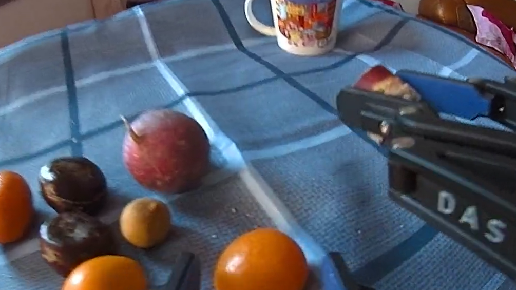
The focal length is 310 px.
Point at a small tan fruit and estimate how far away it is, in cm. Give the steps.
Location: (144, 219)
Edge pixels: (145, 197), (145, 248)
Size in pixels = 248 - 197 = 51 px
Actual size ≈ 2.5 cm
Depth = focal length · actual size / size in pixels = 310 · 2.5 / 51 = 15.2 cm
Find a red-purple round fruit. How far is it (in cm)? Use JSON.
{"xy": [164, 145], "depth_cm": 15.7}
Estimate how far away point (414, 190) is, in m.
0.081
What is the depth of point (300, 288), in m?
0.127
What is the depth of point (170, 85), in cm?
28.5
